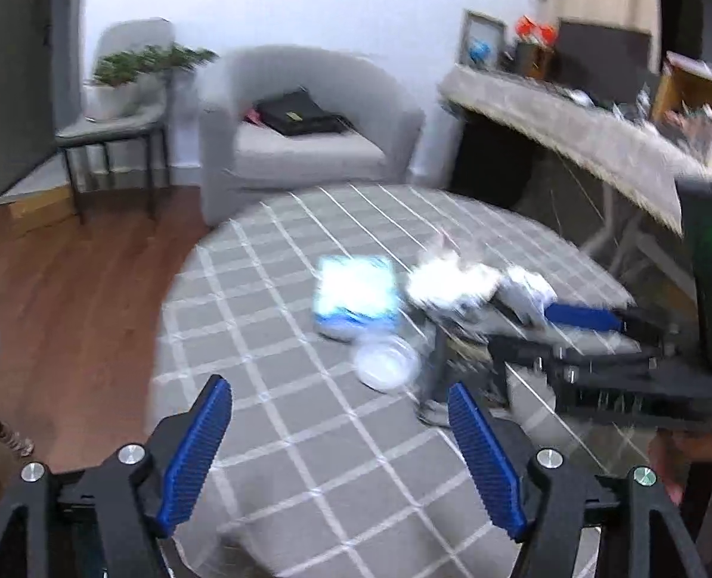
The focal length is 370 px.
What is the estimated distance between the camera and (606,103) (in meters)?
0.93

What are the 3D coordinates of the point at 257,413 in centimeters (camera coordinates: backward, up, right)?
(-19.1, -6.9, -5.4)

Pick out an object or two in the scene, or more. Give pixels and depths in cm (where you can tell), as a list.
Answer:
- table (280, 309): 26.0 cm
- clear round lid (385, 362)

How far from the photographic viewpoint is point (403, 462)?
0.591 ft

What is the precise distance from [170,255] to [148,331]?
36.1cm

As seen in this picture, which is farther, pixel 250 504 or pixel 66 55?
pixel 66 55

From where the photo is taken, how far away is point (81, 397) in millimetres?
663

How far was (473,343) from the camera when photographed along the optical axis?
22.2 centimetres

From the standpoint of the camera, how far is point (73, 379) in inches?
27.20

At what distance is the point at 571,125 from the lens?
35.78 inches

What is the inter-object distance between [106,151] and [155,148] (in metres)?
0.24

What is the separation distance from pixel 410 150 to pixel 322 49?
687 mm

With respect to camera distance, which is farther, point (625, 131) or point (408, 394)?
point (625, 131)

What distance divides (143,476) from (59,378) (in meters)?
0.94

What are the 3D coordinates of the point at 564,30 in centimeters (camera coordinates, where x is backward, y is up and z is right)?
(-120.7, 122.1, 101.4)

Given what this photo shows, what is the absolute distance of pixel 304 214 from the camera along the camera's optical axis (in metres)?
0.38

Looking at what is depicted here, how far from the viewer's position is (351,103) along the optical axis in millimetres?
1272
